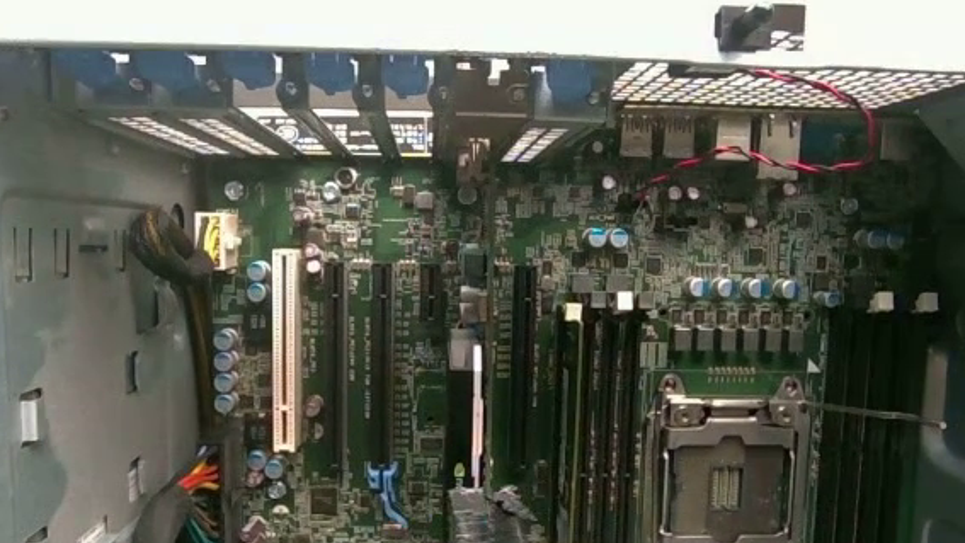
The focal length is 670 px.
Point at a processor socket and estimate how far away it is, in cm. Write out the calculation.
Location: (725, 477)
Edge pixels: (654, 482), (806, 485)
Apparent span = √((806 - 654)² + (485 - 482)²) = 152 px
Actual span ≈ 7.2 cm
Depth = focal length · actual span / apparent span = 670 · 7.2 / 152 = 31.7 cm
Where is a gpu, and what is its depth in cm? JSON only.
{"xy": [477, 400], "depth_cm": 22.4}
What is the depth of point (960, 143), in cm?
24.1
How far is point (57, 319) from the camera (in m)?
0.186
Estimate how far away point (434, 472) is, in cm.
30.1
